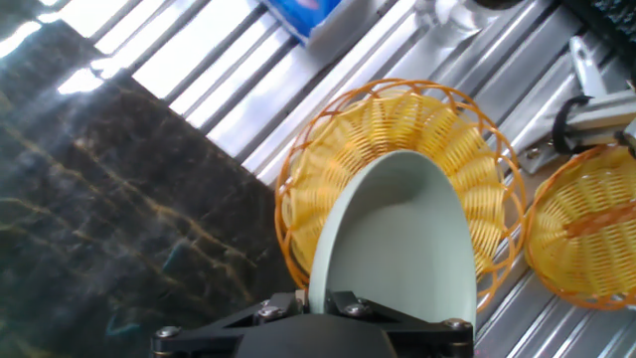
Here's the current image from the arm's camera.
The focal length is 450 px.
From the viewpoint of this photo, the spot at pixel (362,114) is 39 centimetres away.
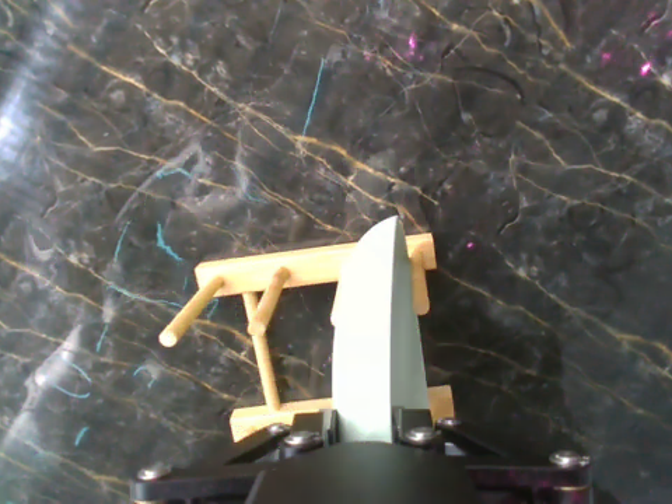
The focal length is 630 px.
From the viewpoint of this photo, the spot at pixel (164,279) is 43 centimetres away.
